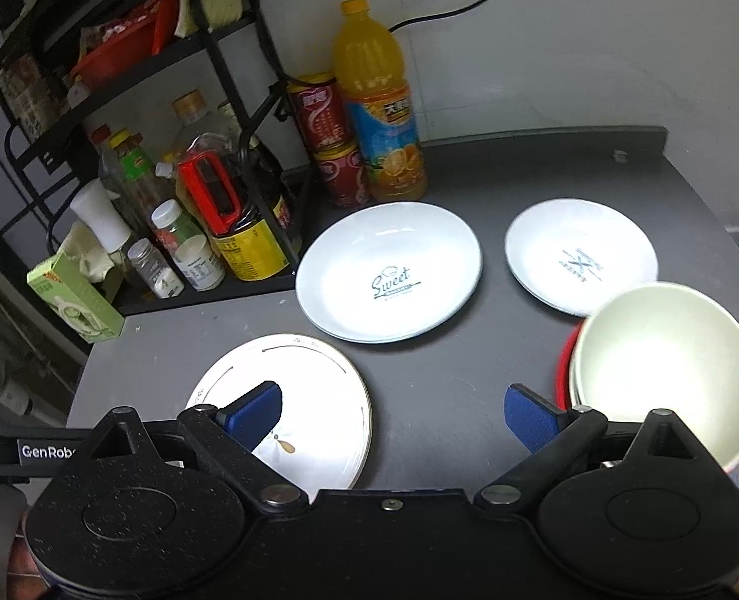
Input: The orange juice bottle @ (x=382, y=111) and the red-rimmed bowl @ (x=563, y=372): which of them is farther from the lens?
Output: orange juice bottle
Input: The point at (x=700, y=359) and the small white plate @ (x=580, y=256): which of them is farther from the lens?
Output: small white plate @ (x=580, y=256)
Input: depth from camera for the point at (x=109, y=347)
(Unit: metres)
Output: 0.476
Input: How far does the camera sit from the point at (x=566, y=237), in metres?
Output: 0.375
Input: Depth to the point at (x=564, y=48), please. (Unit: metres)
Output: 0.360
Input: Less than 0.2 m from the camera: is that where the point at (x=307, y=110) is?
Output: No
